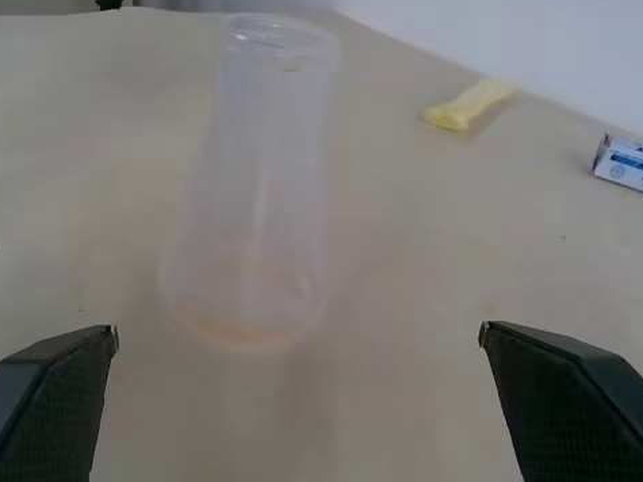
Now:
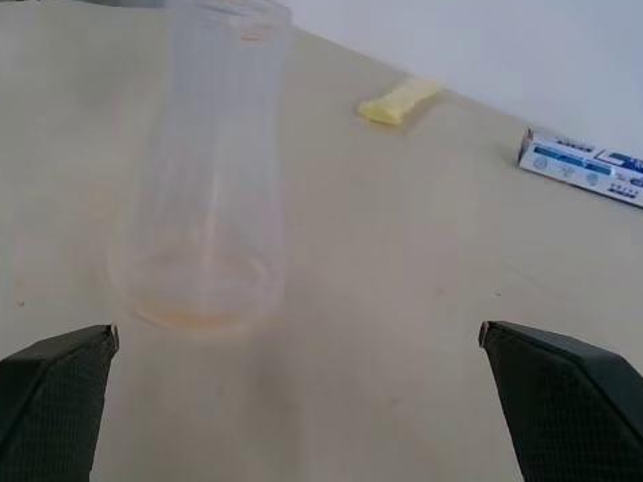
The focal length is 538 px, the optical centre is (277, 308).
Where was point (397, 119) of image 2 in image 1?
[463, 125]
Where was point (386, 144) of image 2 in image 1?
[449, 151]
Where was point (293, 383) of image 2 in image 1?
[325, 400]
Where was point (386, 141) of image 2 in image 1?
[449, 148]
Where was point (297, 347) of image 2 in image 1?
[333, 364]
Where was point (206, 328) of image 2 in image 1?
[246, 341]
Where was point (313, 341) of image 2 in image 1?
[350, 359]
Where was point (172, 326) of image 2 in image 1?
[214, 339]
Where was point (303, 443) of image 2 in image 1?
[329, 461]
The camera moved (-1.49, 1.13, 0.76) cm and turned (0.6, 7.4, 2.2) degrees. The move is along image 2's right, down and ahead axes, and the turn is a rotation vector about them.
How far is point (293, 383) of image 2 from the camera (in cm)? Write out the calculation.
Same point in image 1: (325, 400)
Lens distortion: small
Corrected for the turn = (325, 400) rotated by (-0.6, -7.4, -2.2) degrees = (259, 405)
Disparity in x = 259 - 293 = -34 px
Pixels from centre = 259 - 277 = -18 px
Depth = (focal length · move right - pixels from centre · move ahead) / disparity = (538 · (-1.49) - (-18) · 0.76) / (-34) = (-801.62 - (-13.68)) / (-34) = -787.94 / (-34) = 23.2 cm
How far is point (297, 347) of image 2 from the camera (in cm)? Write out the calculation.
Same point in image 1: (333, 364)
Lens distortion: small
Corrected for the turn = (333, 364) rotated by (-0.6, -7.4, -2.2) degrees = (266, 369)
Disparity in x = 266 - 297 = -31 px
Pixels from centre = 266 - 277 = -11 px
Depth = (focal length · move right - pixels from centre · move ahead) / disparity = (538 · (-1.49) - (-11) · 0.76) / (-31) = (-801.62 - (-8.36)) / (-31) = -793.26 / (-31) = 25.6 cm
